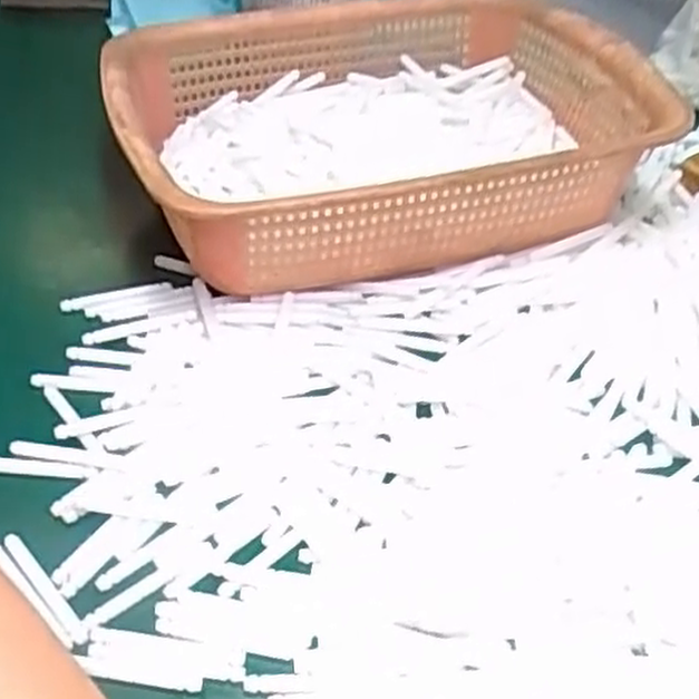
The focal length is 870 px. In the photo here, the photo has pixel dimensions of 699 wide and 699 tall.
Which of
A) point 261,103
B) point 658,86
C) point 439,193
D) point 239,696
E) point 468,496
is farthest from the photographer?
point 261,103

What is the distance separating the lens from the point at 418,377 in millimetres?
424

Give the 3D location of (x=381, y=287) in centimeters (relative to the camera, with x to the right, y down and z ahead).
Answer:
(1.7, -3.3, 46.4)

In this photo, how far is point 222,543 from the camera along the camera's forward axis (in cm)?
35.1

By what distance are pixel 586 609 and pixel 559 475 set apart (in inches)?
2.60

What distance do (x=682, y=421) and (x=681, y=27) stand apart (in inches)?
12.54

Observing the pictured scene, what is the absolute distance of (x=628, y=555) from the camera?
1.165ft

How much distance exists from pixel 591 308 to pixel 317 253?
14.6 cm

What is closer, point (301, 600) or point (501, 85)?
point (301, 600)

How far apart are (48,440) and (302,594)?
13.6 cm

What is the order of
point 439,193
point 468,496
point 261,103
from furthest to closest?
point 261,103, point 439,193, point 468,496

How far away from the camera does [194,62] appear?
532 mm

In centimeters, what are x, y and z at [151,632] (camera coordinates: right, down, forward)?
(-7.6, 10.8, 32.2)

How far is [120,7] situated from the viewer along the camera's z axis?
2.266 feet

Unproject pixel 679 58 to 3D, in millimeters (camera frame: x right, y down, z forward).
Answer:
(220, -194, 613)

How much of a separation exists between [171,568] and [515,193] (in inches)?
9.81

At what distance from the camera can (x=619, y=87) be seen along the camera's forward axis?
0.502 meters

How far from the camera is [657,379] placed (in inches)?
17.04

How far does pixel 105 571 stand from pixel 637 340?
0.923ft

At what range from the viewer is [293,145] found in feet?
1.682

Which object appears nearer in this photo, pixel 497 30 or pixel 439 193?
pixel 439 193

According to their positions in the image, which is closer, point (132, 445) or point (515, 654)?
point (515, 654)

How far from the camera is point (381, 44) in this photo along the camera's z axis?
575 mm
